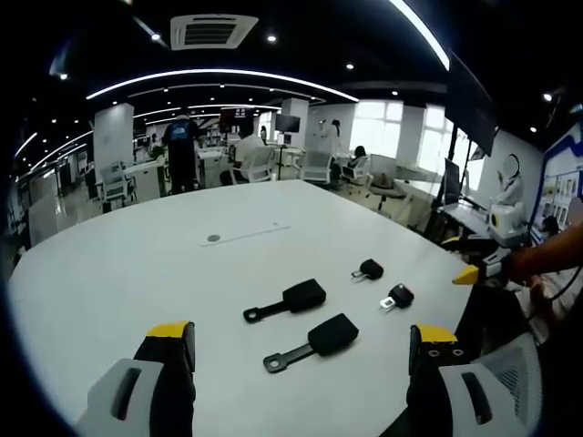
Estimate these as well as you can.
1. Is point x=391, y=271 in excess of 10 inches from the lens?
yes
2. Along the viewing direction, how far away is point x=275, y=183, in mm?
1154 millimeters
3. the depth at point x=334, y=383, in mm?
215 millimeters
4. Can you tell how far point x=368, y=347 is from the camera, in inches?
10.7 inches
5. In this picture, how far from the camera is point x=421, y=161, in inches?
142.8 inches
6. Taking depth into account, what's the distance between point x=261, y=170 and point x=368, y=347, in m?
2.634 meters
